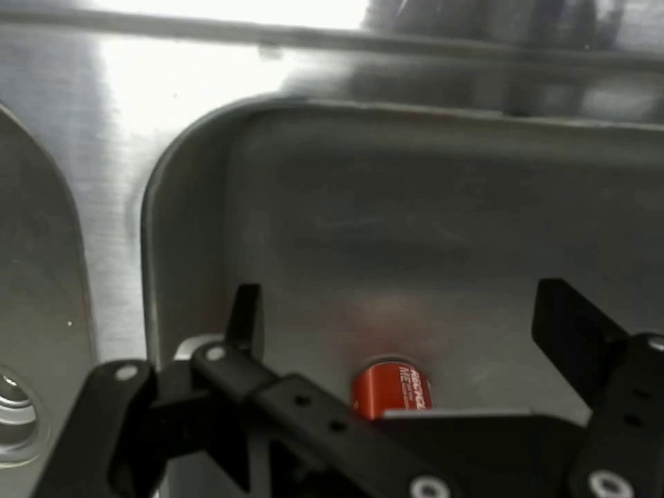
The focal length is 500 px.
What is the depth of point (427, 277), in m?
0.311
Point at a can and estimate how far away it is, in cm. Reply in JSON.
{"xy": [389, 388], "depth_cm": 32.5}
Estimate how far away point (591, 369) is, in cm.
12.9
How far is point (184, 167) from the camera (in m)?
0.179
